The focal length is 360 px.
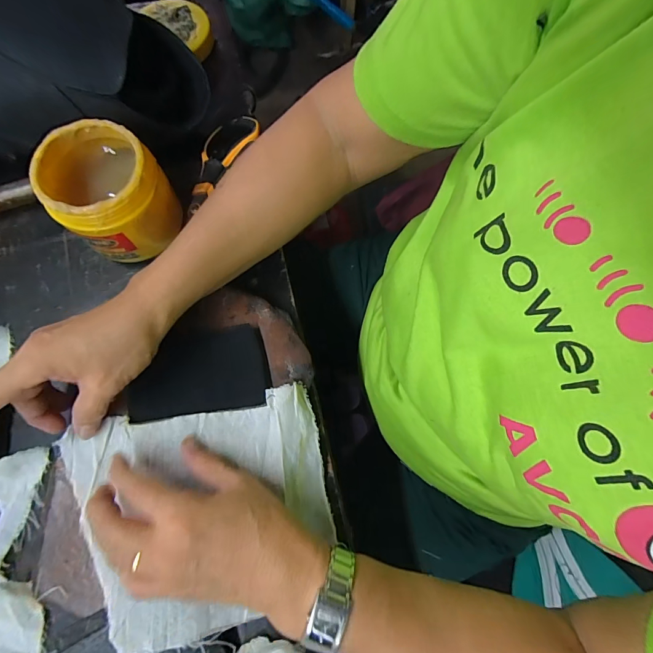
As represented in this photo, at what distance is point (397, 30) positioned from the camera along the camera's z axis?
0.208 m

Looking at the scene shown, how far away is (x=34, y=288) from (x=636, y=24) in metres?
0.458

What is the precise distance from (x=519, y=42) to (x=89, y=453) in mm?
386

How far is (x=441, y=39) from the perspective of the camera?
190 millimetres

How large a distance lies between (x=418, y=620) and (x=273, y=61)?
6.125 feet

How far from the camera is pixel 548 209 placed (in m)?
0.172

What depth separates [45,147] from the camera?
0.288 m

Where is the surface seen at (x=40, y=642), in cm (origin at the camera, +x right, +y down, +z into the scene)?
(-21.2, 23.5, 26.7)

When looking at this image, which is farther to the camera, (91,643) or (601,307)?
(91,643)

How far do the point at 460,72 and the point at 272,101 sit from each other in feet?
4.403

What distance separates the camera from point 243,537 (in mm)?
225

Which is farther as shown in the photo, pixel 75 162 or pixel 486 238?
pixel 75 162

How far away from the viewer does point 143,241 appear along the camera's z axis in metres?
0.322

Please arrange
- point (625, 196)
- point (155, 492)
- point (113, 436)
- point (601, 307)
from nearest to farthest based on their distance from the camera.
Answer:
point (625, 196) → point (601, 307) → point (155, 492) → point (113, 436)

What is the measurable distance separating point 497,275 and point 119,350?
250 mm

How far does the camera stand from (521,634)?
0.766 feet

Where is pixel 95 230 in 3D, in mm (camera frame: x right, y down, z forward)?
(-187, -78, 290)

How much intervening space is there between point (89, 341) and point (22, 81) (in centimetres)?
22.4

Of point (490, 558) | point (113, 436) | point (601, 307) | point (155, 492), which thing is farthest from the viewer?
point (490, 558)

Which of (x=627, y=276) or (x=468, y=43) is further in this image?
(x=468, y=43)

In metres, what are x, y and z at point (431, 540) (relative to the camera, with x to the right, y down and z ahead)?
(0.113, 0.230, 0.386)

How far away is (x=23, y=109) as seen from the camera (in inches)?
11.54

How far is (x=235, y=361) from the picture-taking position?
0.303 metres
